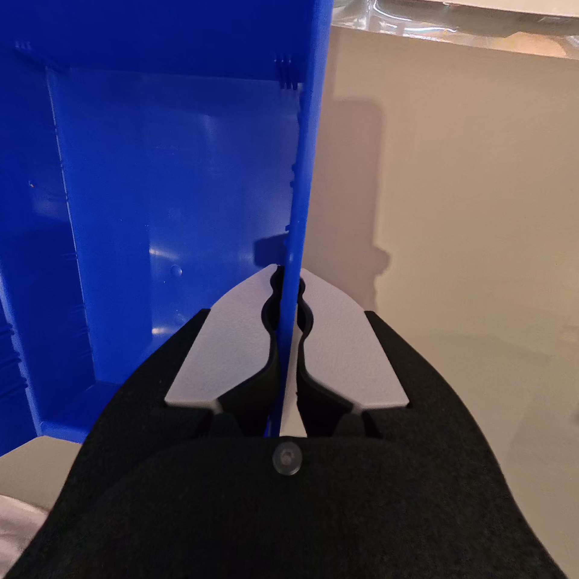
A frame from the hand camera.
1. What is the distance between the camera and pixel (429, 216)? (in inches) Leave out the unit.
6.3
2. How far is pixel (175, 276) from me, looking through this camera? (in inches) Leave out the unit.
7.8
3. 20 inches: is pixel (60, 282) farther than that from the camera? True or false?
False.
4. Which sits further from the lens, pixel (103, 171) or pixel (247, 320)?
pixel (103, 171)
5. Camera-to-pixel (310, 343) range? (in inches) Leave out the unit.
3.2
